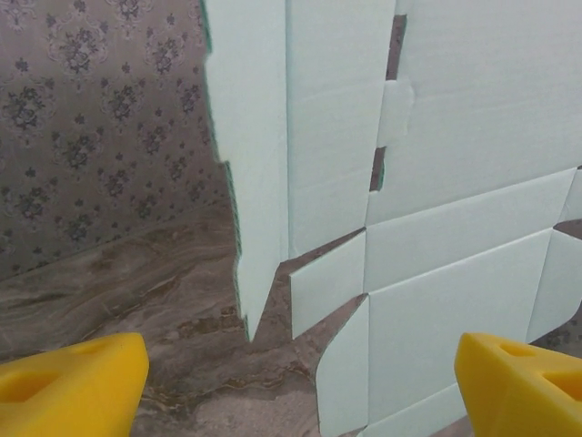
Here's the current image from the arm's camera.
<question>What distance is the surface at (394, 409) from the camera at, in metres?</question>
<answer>approximately 0.227 metres</answer>
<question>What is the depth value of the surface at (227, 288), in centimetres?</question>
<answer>approximately 58.6 centimetres</answer>
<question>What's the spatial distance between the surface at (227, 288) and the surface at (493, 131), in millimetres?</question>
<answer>approximately 493 millimetres</answer>
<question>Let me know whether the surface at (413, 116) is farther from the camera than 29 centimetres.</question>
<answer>no</answer>
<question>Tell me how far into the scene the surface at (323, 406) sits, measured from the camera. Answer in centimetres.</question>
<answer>approximately 18.6 centimetres</answer>
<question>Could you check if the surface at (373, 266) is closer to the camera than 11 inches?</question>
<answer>yes</answer>
